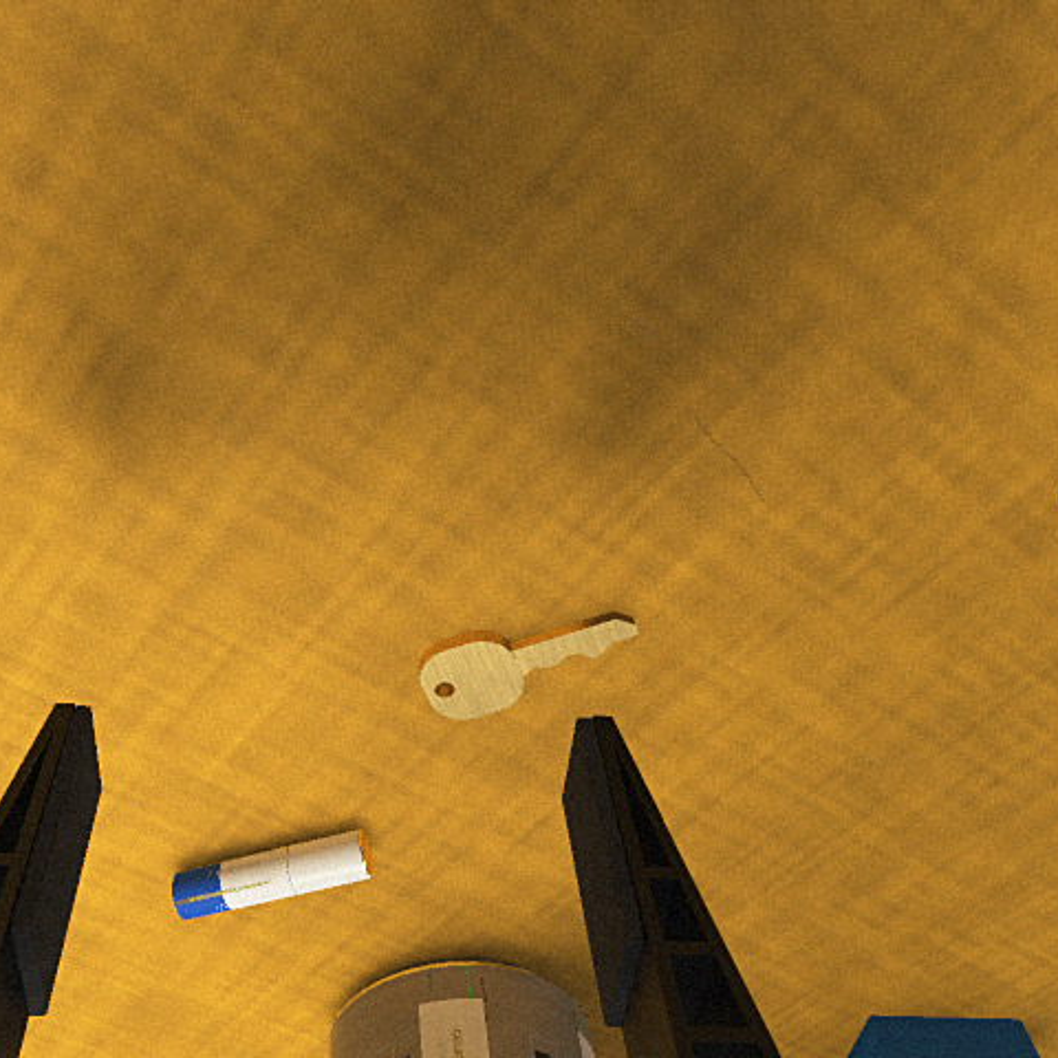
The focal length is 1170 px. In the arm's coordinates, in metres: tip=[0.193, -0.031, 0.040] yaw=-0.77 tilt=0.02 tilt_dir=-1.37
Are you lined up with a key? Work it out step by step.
Key: at (503, 664)
Spot straight below the gripper: (333, 514)
Gap right in the image ~ 0.033 m
Gap up in the image ~ -0.033 m
Image right, in the arm's axes = (cos(yaw), sin(yaw)) = (cos(-0.77), sin(-0.77)) = (0.718, -0.696)
Image up, in the arm's axes = (-sin(yaw), cos(yaw)) = (0.696, 0.718)
Move = gap right * image right + gap up * image up = 0.033 * (0.718, -0.696) + (-0.033) * (0.696, 0.718) = (0.001, -0.047) m
Target = tip + move = (0.193, -0.031) + (0.001, -0.047) = (0.194, -0.078) m
Distance to move = sqrt(0.001**2 + (-0.047)**2) = 0.047 m
Lined up (within 0.02 m)? 0.047 >= 0.02, so no
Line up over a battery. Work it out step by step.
Battery: at (272, 873)
Spot straight below the gripper: (333, 514)
Gap right in the image ~ -0.011 m
Gap up in the image ~ -0.089 m
Image right, in the arm's axes = (cos(yaw), sin(yaw)) = (cos(-0.77), sin(-0.77)) = (0.718, -0.696)
Image up, in the arm's axes = (-sin(yaw), cos(yaw)) = (0.696, 0.718)
Move = gap right * image right + gap up * image up = -0.011 * (0.718, -0.696) + (-0.089) * (0.696, 0.718) = (-0.070, -0.056) m
Target = tip + move = (0.193, -0.031) + (-0.070, -0.056) = (0.123, -0.087) m
Distance to move = sqrt((-0.070)**2 + (-0.056)**2) = 0.090 m
Already lined up (within 0.02 m)? 0.090 >= 0.02, so no
